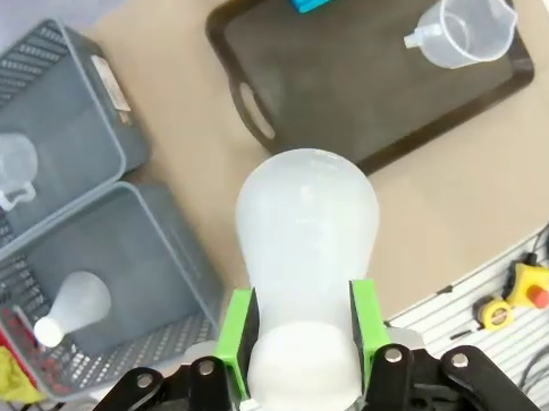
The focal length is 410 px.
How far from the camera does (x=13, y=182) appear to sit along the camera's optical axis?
1.615 feet

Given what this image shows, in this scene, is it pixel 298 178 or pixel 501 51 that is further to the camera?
pixel 501 51

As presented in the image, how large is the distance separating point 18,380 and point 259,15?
165.1 cm

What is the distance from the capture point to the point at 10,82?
48.8cm

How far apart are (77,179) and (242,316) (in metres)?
0.516

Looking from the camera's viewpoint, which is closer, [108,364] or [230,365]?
[230,365]

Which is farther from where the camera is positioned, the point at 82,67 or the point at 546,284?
the point at 546,284

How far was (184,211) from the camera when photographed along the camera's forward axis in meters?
0.572

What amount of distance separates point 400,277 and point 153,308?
1.220ft

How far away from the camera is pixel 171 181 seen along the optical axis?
565 millimetres

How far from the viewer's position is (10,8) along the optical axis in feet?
4.518

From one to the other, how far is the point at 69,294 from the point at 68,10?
53.32 inches

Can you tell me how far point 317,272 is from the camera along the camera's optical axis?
0.496 feet

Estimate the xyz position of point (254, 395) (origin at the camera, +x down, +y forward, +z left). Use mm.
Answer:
(59, 118, 6)

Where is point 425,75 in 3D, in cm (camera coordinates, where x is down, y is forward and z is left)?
(-17.7, 51.7, -20.7)

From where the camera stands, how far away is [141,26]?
522 mm

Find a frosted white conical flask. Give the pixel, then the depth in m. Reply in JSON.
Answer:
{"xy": [306, 247], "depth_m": 0.164}

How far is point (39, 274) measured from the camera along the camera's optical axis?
0.591 metres
